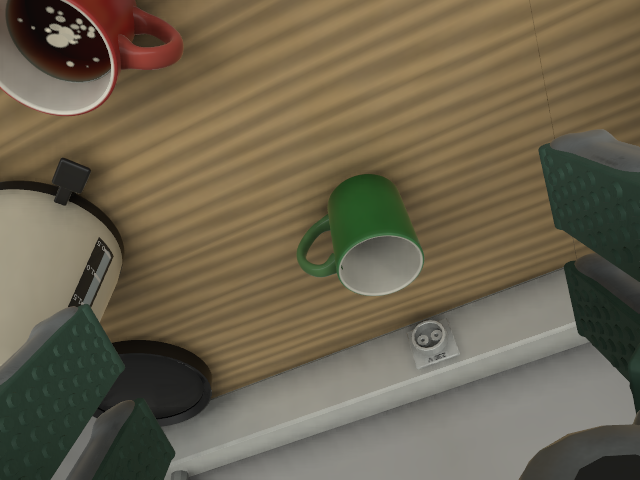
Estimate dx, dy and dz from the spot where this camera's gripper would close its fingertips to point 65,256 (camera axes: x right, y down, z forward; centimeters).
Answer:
(-22.3, -0.5, 30.7)

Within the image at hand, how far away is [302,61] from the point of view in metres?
0.420

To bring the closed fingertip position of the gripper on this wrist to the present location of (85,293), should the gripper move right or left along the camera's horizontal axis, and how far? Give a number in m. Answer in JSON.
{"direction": "left", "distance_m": 0.208}

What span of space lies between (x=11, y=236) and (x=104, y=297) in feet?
0.317

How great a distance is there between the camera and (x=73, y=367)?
0.370ft

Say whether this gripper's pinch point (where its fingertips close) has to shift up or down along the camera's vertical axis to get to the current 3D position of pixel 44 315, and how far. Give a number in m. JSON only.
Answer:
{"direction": "down", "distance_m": 0.040}

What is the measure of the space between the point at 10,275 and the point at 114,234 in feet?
0.388

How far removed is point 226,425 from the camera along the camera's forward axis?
2.293 feet

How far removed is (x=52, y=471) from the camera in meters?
0.099

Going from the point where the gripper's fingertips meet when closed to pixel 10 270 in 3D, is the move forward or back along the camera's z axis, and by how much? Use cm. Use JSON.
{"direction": "forward", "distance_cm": 27.1}

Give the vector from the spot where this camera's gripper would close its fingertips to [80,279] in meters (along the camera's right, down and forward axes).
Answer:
(-0.211, 0.015, 0.311)

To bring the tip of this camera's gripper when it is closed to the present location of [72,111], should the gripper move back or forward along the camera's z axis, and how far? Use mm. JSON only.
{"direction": "forward", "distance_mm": 201}

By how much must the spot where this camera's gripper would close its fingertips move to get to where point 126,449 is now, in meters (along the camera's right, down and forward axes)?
(-0.050, 0.031, -0.007)

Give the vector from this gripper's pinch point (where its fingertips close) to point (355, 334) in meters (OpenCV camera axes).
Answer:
(0.043, 0.107, 0.547)

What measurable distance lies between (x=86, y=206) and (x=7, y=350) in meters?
0.161

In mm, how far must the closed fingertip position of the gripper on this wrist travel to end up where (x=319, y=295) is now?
490

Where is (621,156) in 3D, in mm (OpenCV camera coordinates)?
(53, -15, 88)

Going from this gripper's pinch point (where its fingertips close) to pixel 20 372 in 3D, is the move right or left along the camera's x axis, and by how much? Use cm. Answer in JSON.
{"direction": "left", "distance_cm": 6.3}

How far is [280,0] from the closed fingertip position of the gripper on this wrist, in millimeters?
330

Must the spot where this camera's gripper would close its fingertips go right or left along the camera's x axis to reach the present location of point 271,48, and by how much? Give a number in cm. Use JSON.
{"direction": "left", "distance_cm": 4.3}
